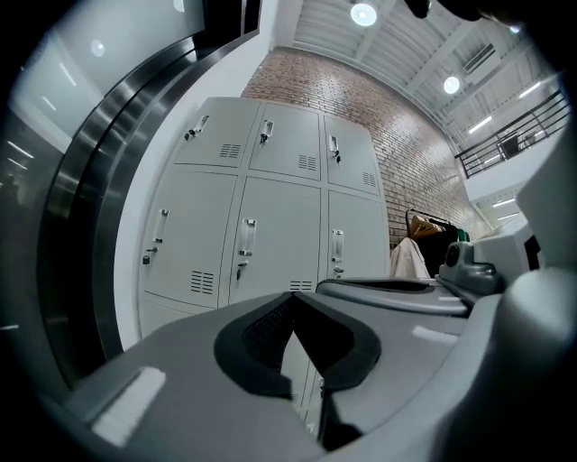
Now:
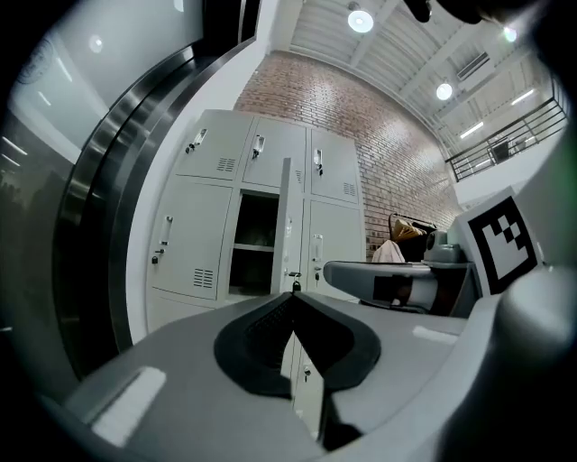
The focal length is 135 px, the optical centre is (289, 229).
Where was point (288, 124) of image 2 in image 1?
[298, 110]
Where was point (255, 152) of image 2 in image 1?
[263, 137]
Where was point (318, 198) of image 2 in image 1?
[336, 188]
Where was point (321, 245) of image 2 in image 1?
[342, 243]
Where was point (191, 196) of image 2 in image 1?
[190, 186]
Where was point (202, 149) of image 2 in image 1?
[203, 135]
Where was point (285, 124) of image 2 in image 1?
[295, 109]
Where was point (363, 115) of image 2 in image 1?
[372, 108]
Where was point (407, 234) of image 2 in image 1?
[425, 231]
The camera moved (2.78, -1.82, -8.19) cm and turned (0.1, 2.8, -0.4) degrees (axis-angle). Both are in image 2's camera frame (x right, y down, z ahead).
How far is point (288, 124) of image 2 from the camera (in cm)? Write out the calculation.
Match in image 1: (298, 110)
Lens distortion: too large to triangulate
Estimated depth ≈ 62.1 cm
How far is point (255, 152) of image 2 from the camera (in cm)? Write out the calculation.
Match in image 1: (263, 137)
Lens distortion: too large to triangulate
Estimated depth ≈ 53.1 cm
